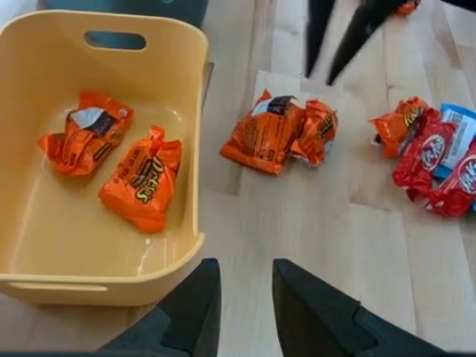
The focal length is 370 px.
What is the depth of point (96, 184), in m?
0.28
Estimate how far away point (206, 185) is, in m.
0.29
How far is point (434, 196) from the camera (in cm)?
28.6
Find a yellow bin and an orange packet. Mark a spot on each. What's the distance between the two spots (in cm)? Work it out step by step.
Yellow bin: at (10, 228), depth: about 25.2 cm
Orange packet: at (135, 195), depth: about 25.4 cm
Gap in the image plane: about 8.8 cm
Depth gap = 25.4 - 25.2 = 0.2 cm
Total distance = sqrt(gap in the image plane^2 + depth gap^2) = sqrt(8.8^2 + 0.2^2) = 8.8 cm
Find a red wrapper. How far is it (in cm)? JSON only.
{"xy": [453, 198], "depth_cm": 28.3}
